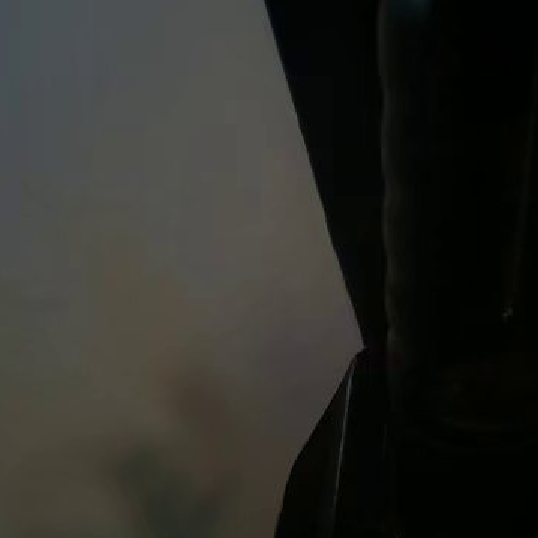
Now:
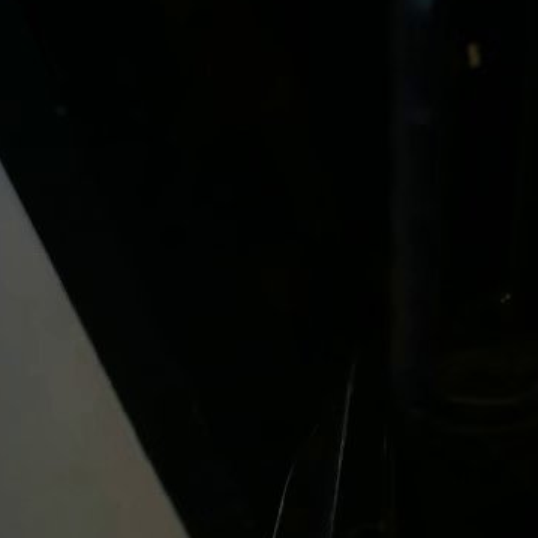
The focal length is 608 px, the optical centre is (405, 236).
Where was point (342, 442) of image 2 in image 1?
on the gripper
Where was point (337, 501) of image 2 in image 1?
on the gripper
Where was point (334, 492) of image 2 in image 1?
on the gripper
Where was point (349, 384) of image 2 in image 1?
on the gripper
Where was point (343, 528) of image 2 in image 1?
on the gripper
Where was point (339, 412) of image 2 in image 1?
on the gripper
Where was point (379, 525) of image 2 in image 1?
on the gripper
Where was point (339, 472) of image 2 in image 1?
on the gripper
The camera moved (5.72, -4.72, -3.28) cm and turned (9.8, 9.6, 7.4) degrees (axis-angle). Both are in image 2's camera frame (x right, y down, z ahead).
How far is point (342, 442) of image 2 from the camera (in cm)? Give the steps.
Match in image 1: it moves with the camera, so can't triangulate
Depth ≈ 6.8 cm
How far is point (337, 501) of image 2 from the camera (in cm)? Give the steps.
Match in image 1: it moves with the camera, so can't triangulate
Depth ≈ 6.4 cm
